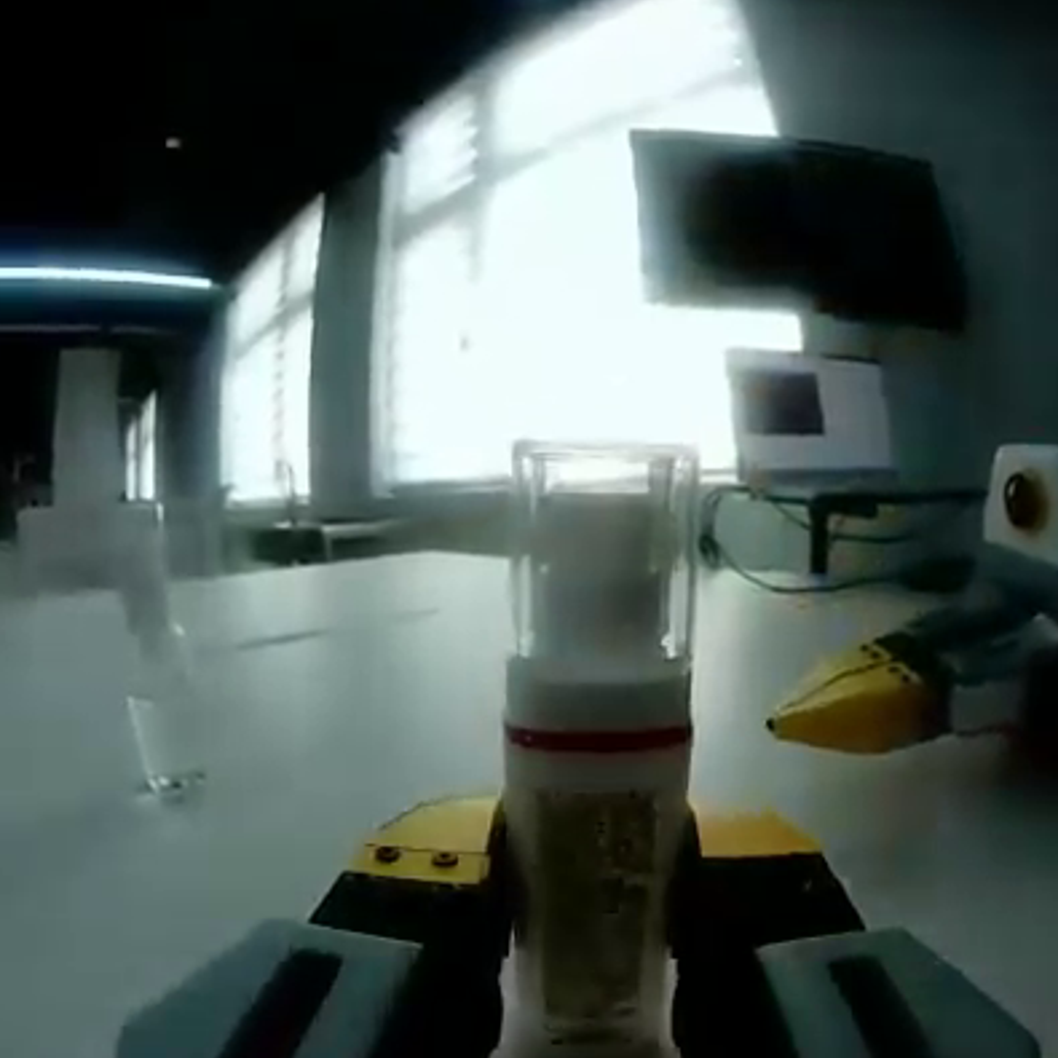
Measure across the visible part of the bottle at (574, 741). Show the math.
Physical size ≈ 2.7 cm
Opposite edges: (503, 740), (688, 745)
Apparent size = √((688 − 503)² + (745 − 740)²) = 185 px
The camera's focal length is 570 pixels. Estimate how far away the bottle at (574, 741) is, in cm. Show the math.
Depth = focal length × physical size ÷ apparent size = 570 × 2.7 ÷ 185 = 8.3 cm
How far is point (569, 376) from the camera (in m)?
1.640
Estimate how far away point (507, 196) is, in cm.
175.7
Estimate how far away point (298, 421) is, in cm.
282.5
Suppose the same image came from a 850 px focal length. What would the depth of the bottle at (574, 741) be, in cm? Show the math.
Depth = focal length × physical size ÷ apparent size = 850 × 2.7 ÷ 185 = 12.4 cm
